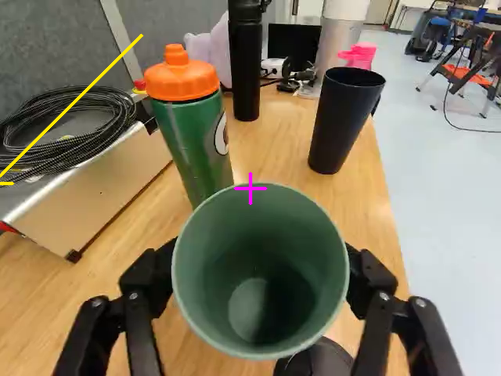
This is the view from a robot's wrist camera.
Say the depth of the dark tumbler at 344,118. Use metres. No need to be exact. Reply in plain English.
0.28 m, roughly.

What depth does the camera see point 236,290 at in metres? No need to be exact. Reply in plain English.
That's 0.21 m.

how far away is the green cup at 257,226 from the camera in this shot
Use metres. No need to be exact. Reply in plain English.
Roughly 0.16 m.

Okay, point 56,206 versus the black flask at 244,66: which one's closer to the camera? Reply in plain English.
Point 56,206 is in front.

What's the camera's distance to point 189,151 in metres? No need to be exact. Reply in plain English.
The depth is 0.20 m.

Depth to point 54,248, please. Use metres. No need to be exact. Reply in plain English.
Around 0.22 m.

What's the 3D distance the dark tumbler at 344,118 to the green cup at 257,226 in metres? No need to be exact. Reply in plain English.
Somewhere around 0.23 m.

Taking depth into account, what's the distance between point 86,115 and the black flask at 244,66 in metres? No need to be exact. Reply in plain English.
Close to 0.32 m.

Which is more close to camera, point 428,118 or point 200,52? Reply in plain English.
The nearer one is point 200,52.

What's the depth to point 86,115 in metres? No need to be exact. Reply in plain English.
Close to 0.30 m.

